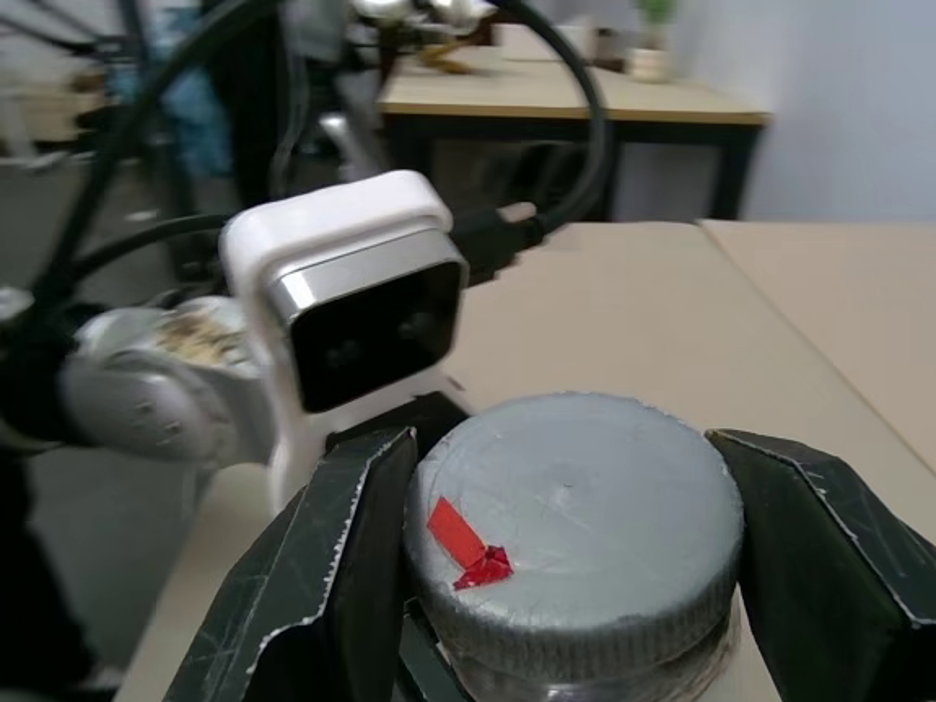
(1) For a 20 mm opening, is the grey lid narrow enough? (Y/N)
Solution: N
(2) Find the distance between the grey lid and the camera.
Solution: 85 mm
